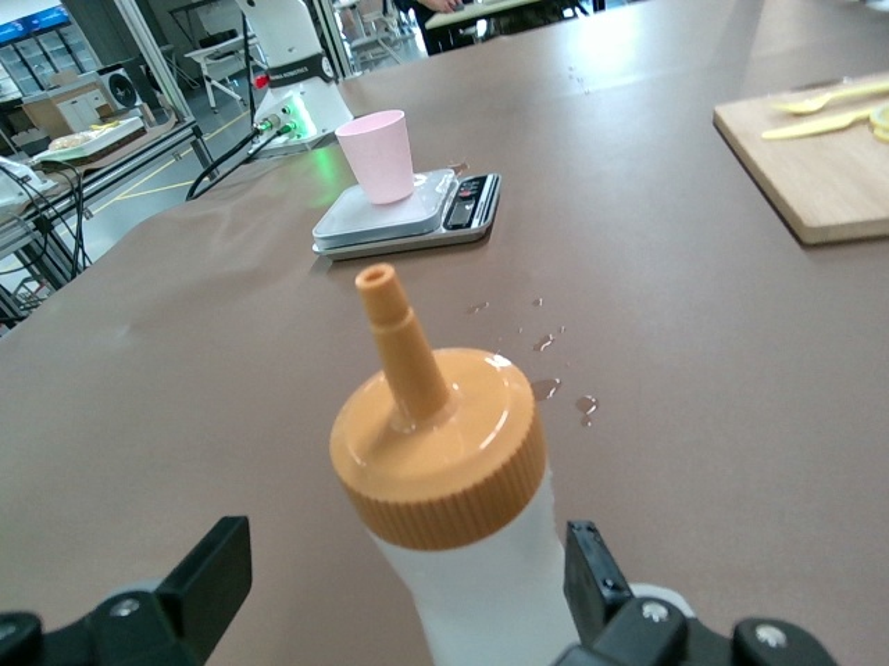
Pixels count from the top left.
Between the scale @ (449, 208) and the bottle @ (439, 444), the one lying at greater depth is the scale.
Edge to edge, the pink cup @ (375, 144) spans 6.5cm.
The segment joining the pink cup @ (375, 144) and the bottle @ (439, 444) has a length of 48.8cm.
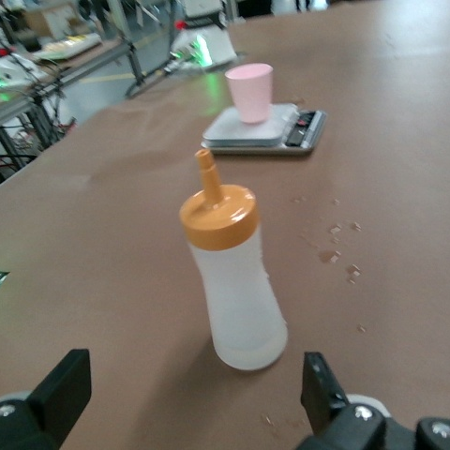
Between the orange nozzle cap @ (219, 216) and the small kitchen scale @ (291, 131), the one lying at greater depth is the small kitchen scale.
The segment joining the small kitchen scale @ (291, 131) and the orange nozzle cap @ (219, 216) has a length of 43.8cm.
